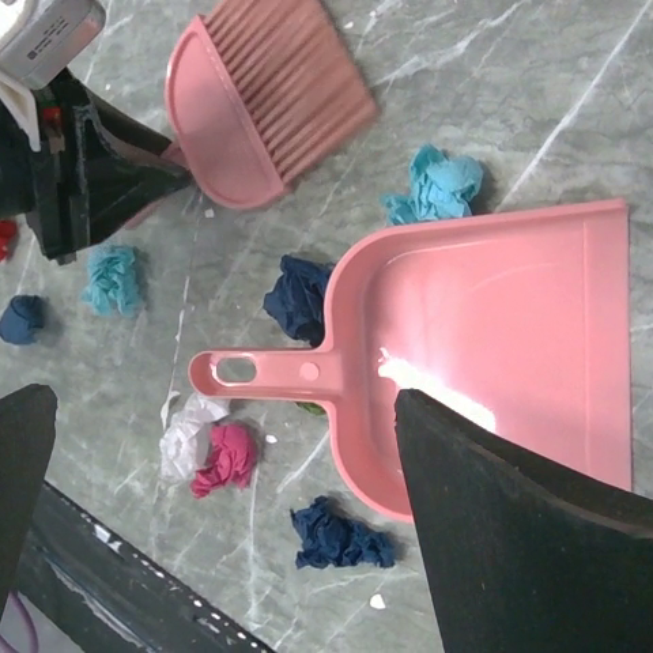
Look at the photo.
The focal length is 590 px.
[INFO] the pink dustpan at x=476, y=302 distance to camera: 27.5 cm
[INFO] end effector to the pink hand brush at x=268, y=94 axial: 22.5 cm
[INFO] the pink hand brush at x=268, y=94 left/right of gripper: right
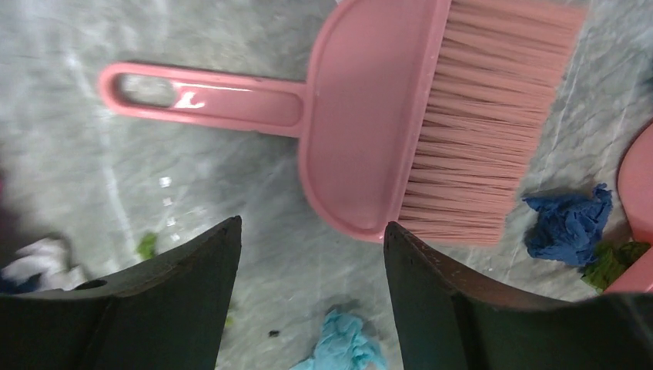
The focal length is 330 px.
[INFO] the pink dustpan at x=352, y=112 distance to camera: 14.9 cm
[INFO] end effector to the brush handle at x=223, y=100 axial: 3.7 cm
[INFO] the brush handle at x=223, y=100 left/right of gripper: left
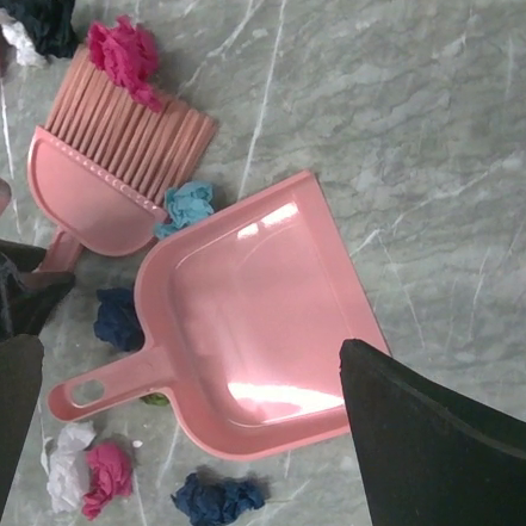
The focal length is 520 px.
[INFO] the brush handle at x=66, y=248 distance to camera: 36.8 cm
[INFO] end effector to the dustpan at x=252, y=305 axial: 11.3 cm
[INFO] the brush handle at x=66, y=248 left/right of gripper: left
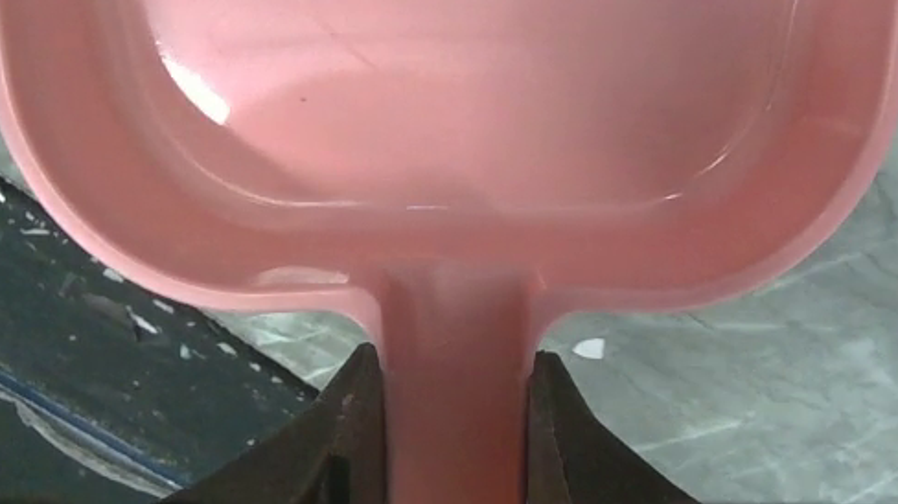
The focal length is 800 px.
[INFO] the pink dustpan at x=449, y=83 distance to camera: 14.5 cm
